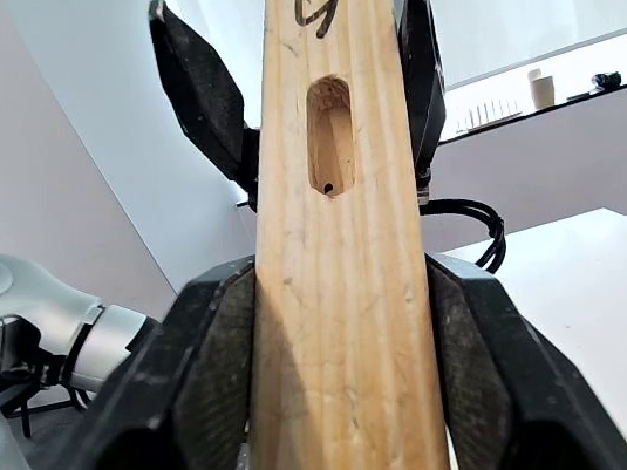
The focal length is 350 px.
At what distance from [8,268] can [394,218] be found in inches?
12.89

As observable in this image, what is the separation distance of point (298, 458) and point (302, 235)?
0.157 ft

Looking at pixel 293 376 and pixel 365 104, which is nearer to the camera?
pixel 293 376

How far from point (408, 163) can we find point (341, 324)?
0.046m

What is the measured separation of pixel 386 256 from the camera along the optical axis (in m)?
0.082

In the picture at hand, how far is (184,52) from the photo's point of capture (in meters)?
0.122

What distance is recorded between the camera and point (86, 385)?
11.28 inches

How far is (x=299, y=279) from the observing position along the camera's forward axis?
0.269 ft

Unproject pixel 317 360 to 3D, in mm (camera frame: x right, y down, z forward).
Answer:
(1, 27, 75)

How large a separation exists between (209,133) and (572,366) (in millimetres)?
125

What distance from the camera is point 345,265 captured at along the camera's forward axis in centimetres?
8.2

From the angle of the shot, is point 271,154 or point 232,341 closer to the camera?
point 232,341

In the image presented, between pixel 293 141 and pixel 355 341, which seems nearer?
pixel 355 341

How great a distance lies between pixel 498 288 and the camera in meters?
0.066

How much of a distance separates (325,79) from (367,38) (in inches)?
0.77

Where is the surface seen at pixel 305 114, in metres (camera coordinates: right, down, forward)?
(-0.002, -0.034, 0.104)

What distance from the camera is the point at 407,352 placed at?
73mm

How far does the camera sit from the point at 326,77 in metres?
0.108

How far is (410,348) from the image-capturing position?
7.3cm

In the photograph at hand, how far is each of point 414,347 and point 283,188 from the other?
0.052 m

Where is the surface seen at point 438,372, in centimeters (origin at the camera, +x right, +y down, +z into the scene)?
(2.8, 3.0, 7.5)
